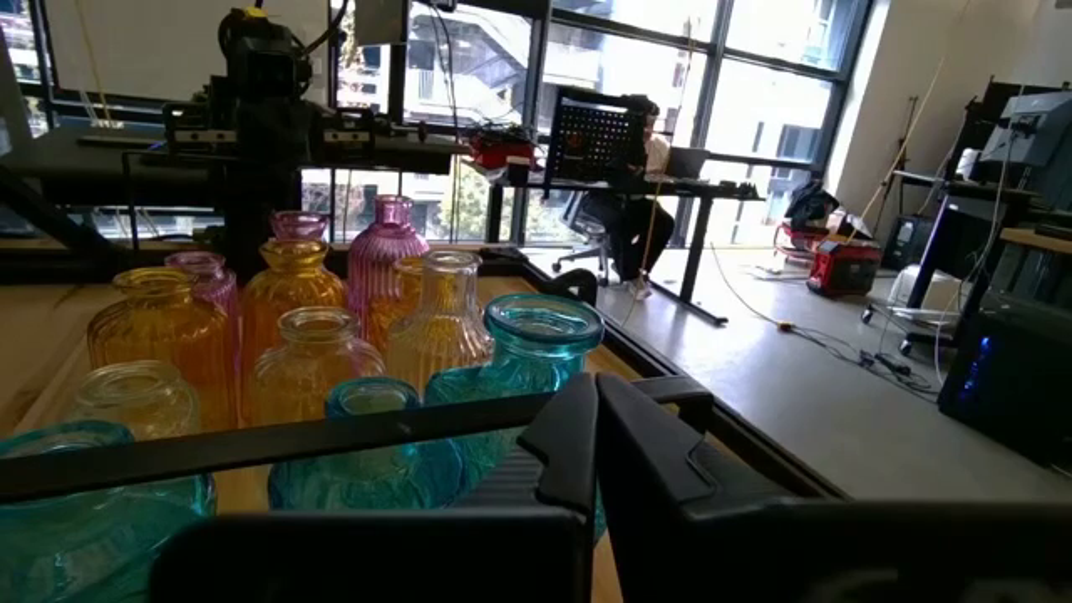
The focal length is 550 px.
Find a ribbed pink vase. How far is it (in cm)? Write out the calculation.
Pixel: (295, 225)
Edge pixels: (272, 226), (325, 226)
Apparent size = 325 - 272 = 53 px
Physical size ~ 3.5 cm
Depth = focal length * physical size / apparent size = 550 * 3.5 / 53 = 36.3 cm
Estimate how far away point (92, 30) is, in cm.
214.7
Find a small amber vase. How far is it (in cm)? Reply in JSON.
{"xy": [164, 327], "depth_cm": 27.1}
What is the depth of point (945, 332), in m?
3.176
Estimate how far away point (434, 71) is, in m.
3.445
